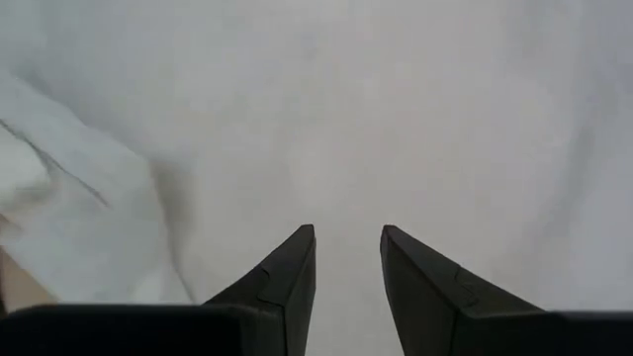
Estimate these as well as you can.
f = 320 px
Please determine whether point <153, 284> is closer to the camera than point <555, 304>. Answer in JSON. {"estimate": false}
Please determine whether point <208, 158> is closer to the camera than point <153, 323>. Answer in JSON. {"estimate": false}
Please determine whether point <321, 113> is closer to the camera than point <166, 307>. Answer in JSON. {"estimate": false}
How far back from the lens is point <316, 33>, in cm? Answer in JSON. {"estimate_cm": 19.7}
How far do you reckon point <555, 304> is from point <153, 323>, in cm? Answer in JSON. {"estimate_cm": 18.0}
